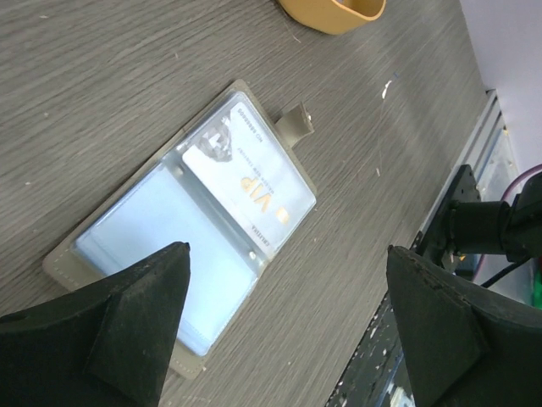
Along the viewing direction, how far away is the pale VIP card seen at x=251, y=174, in meters? 0.23
Along the viewing direction, how far away is point x=320, y=382, in meters? 0.28
Along the viewing direction, how far away is point x=13, y=178, in meters? 0.16
Along the viewing direction, how far away is point x=467, y=219, in meters? 0.41
Along the viewing direction, how far away is point x=356, y=170, in meters? 0.33
Along the viewing direction, how far away is point x=511, y=252, in meters? 0.37
I need to know which is nearer the camera, point x=19, y=77 or point x=536, y=95. point x=19, y=77
